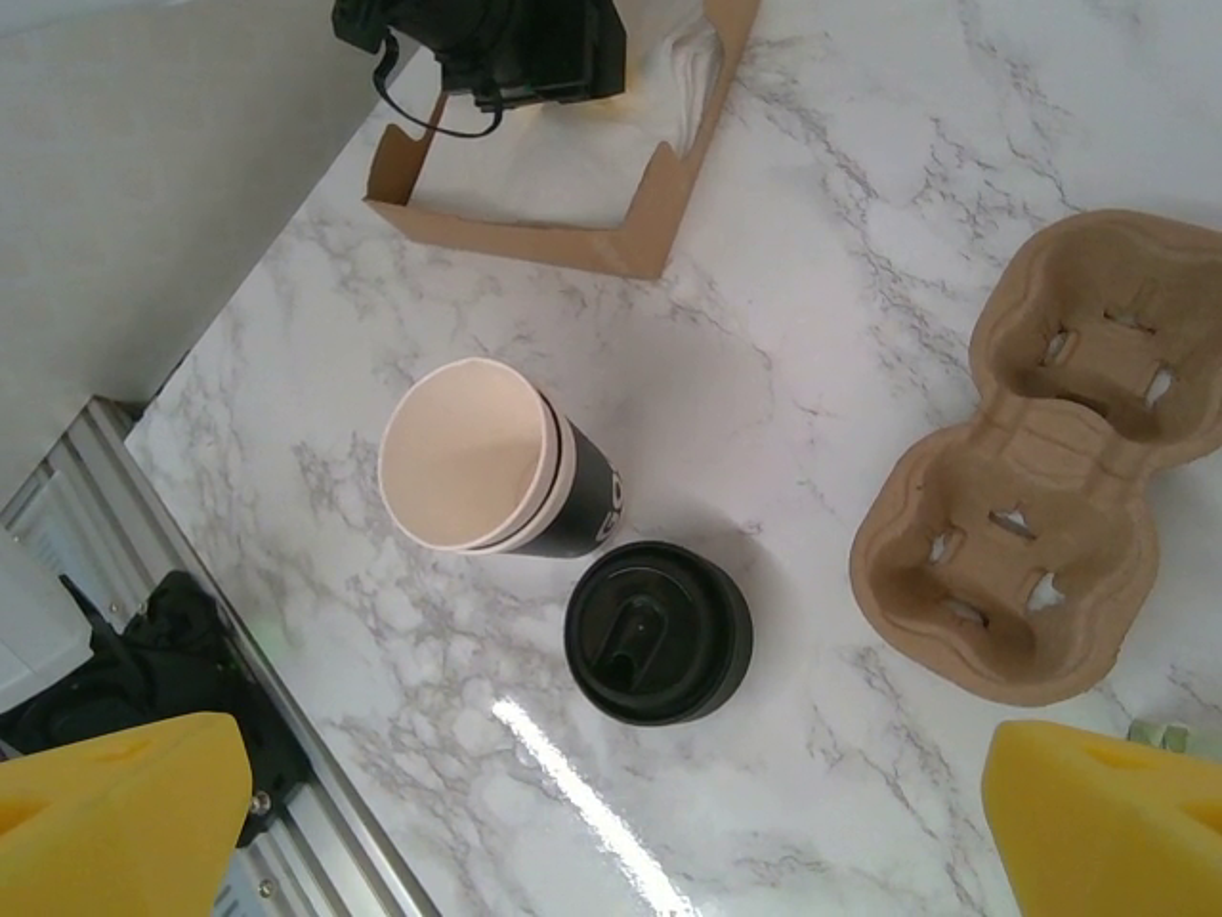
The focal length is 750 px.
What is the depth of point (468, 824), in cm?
42.0
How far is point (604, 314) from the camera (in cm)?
47.0
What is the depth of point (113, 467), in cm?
62.2
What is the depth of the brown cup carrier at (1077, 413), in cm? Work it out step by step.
True span ≈ 21.4 cm
Opposite edges: (946, 677), (1173, 222)
Apparent span = √((1173 − 946)² + (677 − 222)²) = 508 px
Distance from the camera = focal length × true span / apparent span = 750 × 21.4 / 508 = 31.6 cm
